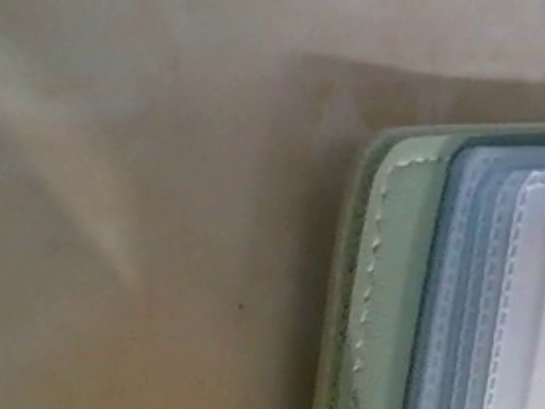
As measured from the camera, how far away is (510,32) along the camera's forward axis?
0.339 ft

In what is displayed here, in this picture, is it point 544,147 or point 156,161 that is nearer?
point 156,161

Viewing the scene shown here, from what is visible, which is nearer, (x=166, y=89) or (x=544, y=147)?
(x=166, y=89)

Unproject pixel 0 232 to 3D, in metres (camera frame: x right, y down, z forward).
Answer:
(-0.024, 0.002, 0.069)

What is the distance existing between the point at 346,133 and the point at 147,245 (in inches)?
1.07

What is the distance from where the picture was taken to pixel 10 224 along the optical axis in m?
0.070

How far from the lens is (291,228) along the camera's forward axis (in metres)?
0.088

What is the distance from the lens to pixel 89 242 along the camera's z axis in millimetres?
74

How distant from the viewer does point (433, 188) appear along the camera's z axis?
9.1 cm

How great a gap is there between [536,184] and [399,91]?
2.0cm

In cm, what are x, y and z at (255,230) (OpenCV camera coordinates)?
(-0.2, 0.3, 8.5)

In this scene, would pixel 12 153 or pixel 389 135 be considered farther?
pixel 389 135

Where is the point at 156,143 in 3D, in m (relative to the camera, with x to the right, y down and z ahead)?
(-0.011, -0.006, 0.076)

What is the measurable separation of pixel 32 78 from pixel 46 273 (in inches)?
0.70

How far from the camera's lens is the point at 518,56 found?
105 millimetres

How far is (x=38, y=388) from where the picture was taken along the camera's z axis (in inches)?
2.92

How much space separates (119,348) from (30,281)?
0.040ft

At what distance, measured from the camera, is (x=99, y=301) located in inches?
3.00

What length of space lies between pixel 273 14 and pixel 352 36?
0.44 inches

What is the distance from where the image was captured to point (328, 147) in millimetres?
89
